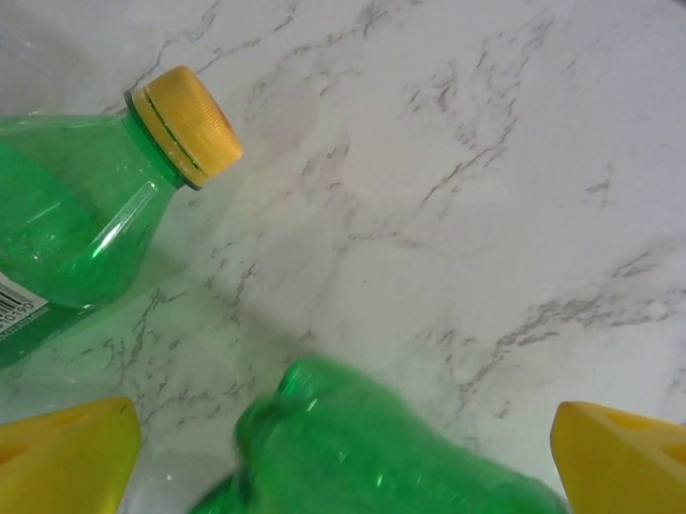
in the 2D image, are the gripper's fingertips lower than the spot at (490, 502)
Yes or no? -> No.
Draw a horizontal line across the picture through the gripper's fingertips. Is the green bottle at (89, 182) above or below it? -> Above.
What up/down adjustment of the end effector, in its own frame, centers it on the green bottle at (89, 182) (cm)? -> 4.5 centimetres up.
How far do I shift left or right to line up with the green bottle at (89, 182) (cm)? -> 6.6 centimetres left.
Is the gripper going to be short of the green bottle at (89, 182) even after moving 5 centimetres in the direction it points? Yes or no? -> No.
